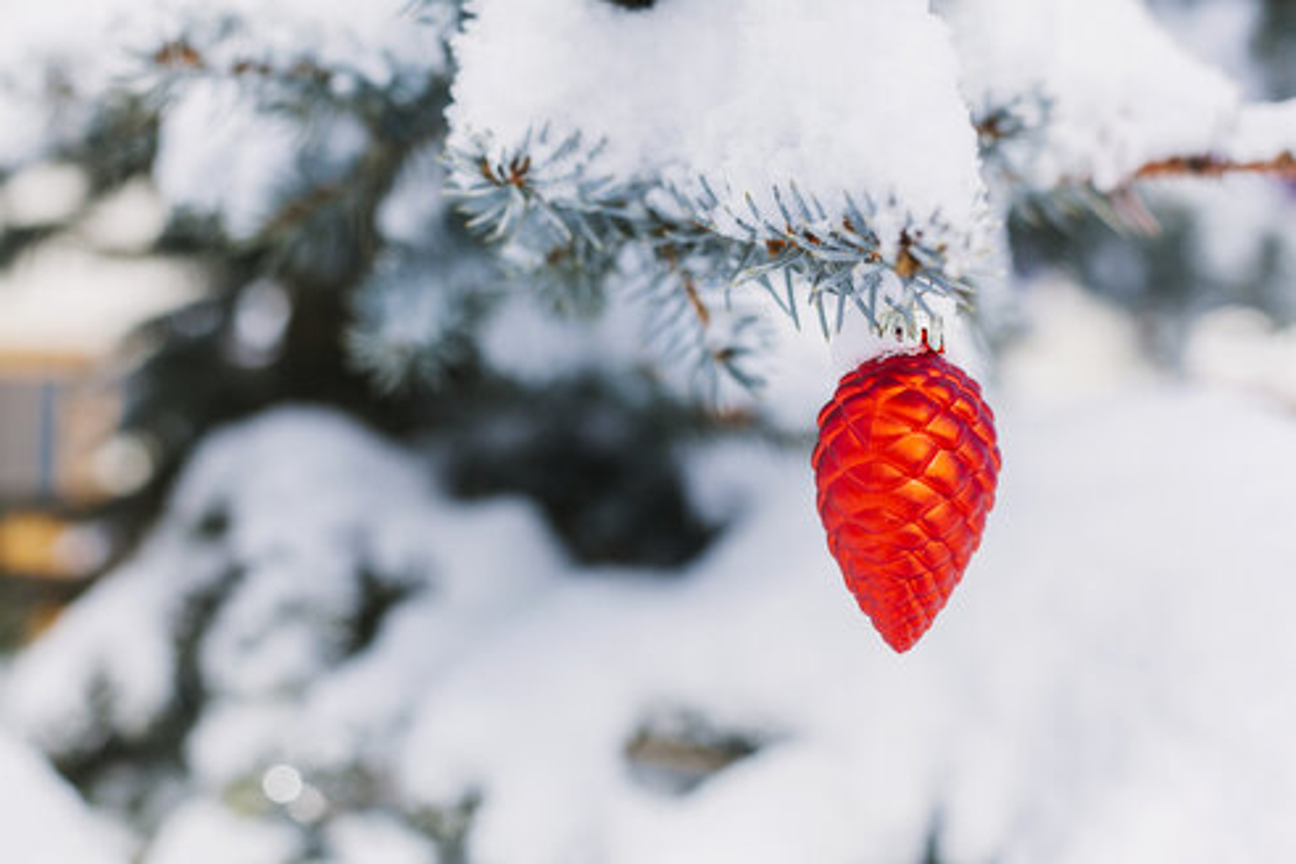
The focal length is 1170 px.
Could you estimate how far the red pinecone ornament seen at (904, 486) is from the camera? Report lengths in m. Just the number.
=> 0.314
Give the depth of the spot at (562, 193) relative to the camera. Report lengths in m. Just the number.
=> 0.342
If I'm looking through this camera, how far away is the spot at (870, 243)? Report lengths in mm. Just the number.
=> 283
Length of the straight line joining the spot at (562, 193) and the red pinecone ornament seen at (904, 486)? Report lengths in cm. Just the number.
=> 12.9
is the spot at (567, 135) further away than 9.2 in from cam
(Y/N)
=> Y
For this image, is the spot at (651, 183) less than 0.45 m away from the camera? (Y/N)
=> Y
